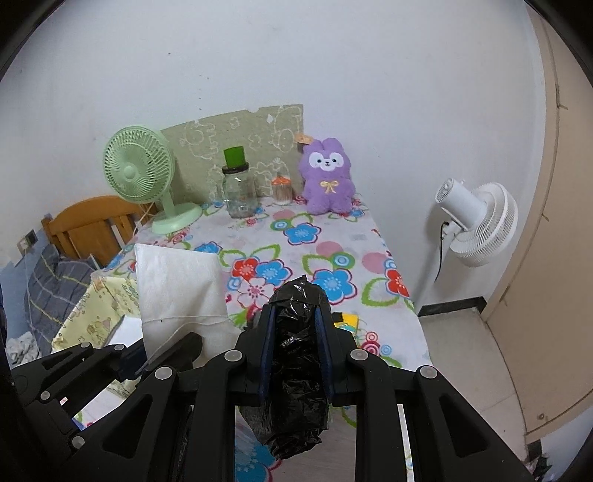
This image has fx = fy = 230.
Q1. Determine the 3D coordinates of the purple plush rabbit in the camera frame, defined as x right, y down, z forward, and express them in cm.
A1. (7.6, -22.3, 55.1)

